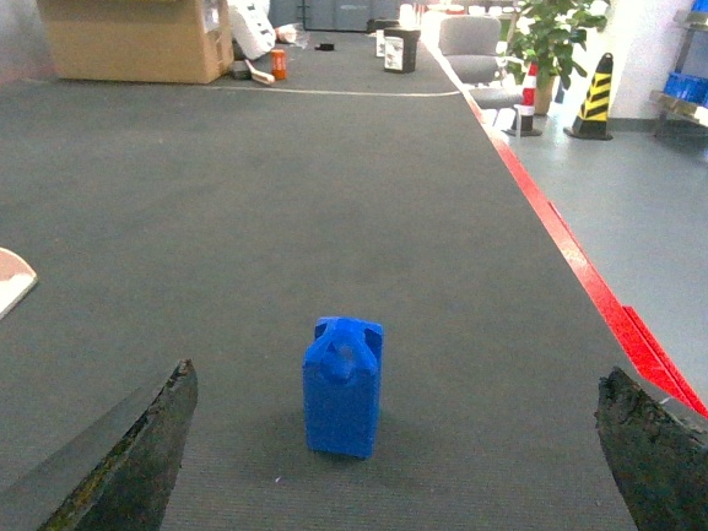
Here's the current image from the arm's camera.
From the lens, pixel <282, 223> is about 26 inches away.
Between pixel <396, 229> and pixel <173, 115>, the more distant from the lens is pixel <173, 115>.
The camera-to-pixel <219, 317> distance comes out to 19 inches.
